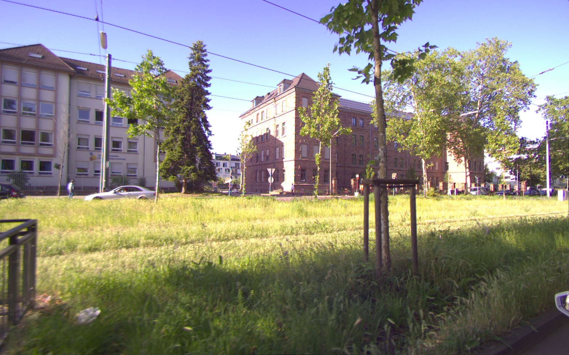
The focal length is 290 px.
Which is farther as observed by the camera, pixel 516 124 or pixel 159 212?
pixel 516 124

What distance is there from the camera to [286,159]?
48.0m

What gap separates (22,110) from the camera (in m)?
37.6

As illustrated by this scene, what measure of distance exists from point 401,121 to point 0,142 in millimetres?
47250

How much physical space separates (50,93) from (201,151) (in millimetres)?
19108

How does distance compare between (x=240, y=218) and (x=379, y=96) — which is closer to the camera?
(x=379, y=96)

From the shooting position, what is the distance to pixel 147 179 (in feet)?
130

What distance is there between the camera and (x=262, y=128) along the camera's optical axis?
55.3 m

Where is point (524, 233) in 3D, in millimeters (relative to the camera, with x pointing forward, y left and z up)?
(7211, -5892, -1277)

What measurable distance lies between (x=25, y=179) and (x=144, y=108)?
25538 millimetres

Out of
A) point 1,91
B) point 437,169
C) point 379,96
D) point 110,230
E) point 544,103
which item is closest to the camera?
point 379,96

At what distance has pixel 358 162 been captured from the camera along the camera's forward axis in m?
60.5

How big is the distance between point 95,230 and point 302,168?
41.2 m

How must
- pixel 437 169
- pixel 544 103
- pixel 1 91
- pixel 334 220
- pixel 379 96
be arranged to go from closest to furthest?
pixel 379 96
pixel 334 220
pixel 1 91
pixel 544 103
pixel 437 169

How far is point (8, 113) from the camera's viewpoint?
106 feet

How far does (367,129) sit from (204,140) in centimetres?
3801

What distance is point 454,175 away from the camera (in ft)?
237

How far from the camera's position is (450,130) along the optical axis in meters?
47.6

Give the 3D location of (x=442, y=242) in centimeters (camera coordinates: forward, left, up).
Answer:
(534, -286, -111)

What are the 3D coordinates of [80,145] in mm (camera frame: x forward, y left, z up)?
(37074, 26184, 4200)

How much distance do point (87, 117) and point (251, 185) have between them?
2918 centimetres

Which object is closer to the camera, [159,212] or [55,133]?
[159,212]

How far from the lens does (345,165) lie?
5868cm
